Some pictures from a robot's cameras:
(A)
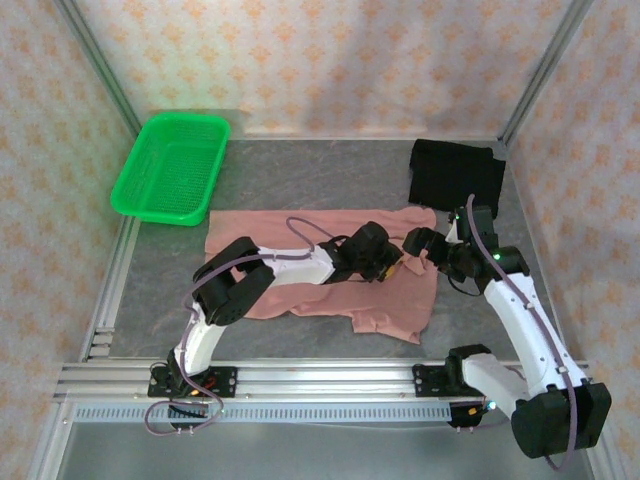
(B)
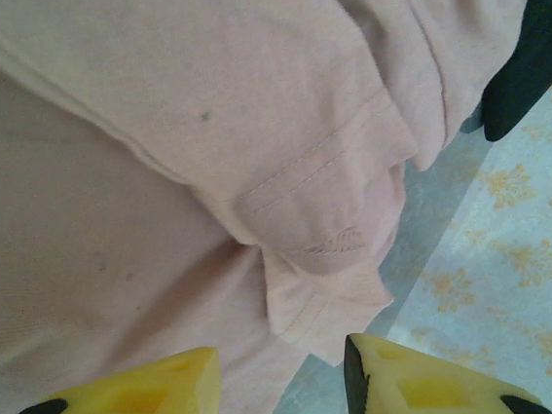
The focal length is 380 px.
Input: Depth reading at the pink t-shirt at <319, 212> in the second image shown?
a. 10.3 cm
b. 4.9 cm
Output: a
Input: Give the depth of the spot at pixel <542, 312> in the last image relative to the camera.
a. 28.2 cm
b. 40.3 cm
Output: b
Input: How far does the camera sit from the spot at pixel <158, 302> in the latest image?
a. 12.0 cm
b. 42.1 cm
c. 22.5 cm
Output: a
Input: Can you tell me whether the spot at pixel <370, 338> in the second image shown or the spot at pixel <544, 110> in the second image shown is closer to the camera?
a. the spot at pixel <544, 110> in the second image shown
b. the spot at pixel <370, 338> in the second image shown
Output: b
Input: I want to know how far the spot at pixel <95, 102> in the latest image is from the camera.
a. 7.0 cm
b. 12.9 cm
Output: a
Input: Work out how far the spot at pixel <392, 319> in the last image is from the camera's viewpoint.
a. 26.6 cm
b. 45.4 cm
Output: b
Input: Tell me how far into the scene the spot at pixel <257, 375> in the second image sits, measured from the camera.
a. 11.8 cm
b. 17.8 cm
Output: b
